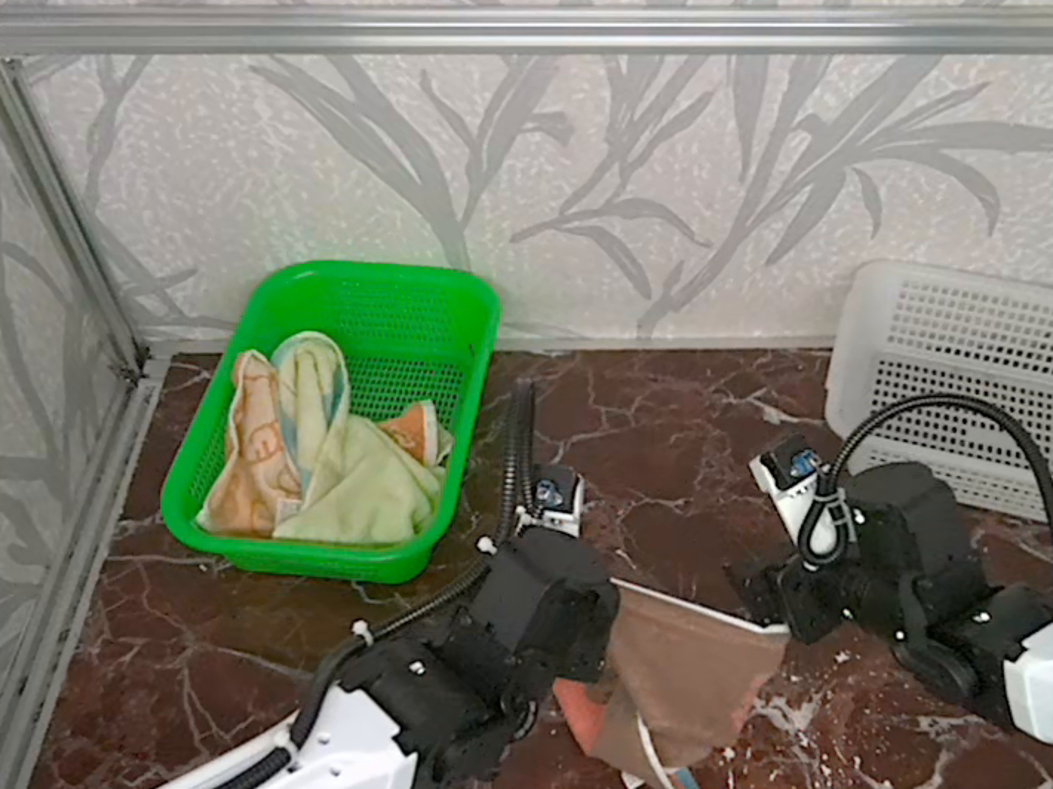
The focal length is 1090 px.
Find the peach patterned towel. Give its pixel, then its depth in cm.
(258, 485), 103.3 cm
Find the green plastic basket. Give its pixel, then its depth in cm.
(423, 334), 115.4 cm
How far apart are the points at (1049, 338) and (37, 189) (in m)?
1.047
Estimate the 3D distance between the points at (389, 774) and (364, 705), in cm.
4.0
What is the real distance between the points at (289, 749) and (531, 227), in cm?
74.6
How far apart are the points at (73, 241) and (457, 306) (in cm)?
39.5
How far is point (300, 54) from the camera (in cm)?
101.3
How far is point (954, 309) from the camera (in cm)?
117.9
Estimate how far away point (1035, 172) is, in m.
1.122
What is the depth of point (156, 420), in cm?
118.2
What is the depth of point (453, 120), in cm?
106.5
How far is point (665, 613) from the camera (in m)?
0.831
